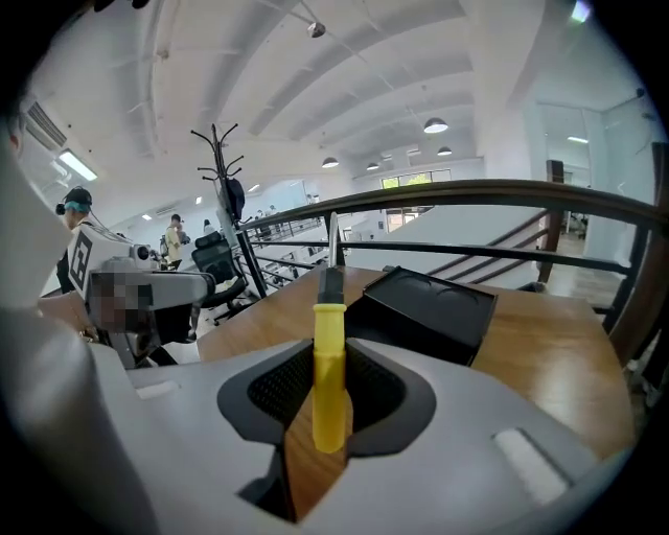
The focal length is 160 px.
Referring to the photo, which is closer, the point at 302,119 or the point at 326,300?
the point at 326,300

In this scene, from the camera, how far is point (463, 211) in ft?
4.736

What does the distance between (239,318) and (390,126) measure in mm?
5742

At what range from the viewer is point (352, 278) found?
571 mm

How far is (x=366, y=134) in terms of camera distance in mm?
4119

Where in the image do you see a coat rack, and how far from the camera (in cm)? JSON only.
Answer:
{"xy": [224, 188], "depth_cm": 83.8}

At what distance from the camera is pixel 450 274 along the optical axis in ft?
5.627

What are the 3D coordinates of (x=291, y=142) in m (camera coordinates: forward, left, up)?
(4.172, 1.306, 3.836)

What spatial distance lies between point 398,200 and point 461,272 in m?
1.761

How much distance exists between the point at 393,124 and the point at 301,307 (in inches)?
221.07

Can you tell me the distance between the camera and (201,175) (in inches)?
123.73

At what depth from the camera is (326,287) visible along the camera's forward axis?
110 mm

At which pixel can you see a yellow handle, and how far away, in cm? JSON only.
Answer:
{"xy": [328, 365], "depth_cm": 9.5}

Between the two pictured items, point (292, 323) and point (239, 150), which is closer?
point (292, 323)

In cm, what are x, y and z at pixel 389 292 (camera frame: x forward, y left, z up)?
(33.3, -12.5, -6.2)

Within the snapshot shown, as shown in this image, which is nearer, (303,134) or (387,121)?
(387,121)

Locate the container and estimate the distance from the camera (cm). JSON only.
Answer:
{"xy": [422, 308], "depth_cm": 26.4}

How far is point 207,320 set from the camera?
1.664 m

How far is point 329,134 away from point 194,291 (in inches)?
224.32

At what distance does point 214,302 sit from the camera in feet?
4.440
